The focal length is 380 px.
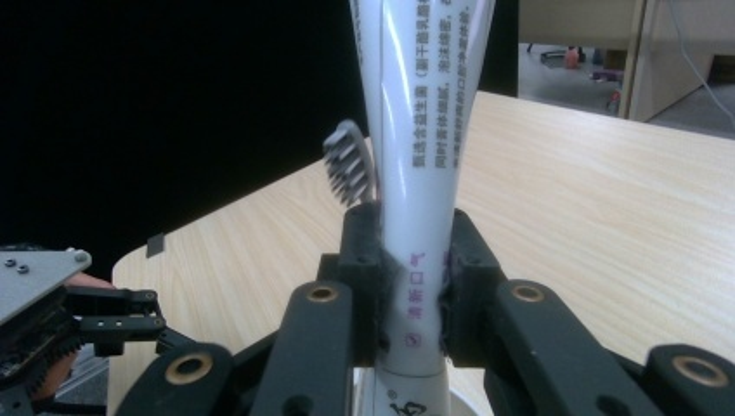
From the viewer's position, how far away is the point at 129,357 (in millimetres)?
323

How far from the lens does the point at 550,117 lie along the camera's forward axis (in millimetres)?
490

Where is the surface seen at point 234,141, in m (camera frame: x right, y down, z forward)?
(-0.197, -0.102, 0.566)

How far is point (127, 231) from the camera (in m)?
0.56

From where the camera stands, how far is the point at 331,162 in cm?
13.2

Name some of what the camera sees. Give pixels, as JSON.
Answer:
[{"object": "tube", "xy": [416, 165]}]

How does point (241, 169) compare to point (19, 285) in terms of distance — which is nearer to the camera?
point (19, 285)

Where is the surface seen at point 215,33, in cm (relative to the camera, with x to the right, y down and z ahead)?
(-20.1, -23.5, 50.1)

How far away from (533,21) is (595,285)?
200.9cm

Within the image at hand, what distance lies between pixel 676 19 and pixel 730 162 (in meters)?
1.56

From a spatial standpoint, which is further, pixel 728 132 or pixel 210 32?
pixel 728 132

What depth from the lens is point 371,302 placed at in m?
0.08

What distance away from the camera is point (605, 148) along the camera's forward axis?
1.342 ft

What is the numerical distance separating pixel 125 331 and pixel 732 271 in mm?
417

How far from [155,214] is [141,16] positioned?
26.8cm

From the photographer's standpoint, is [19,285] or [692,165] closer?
[19,285]

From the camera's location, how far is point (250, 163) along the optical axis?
588mm

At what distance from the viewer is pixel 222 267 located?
39.5 cm
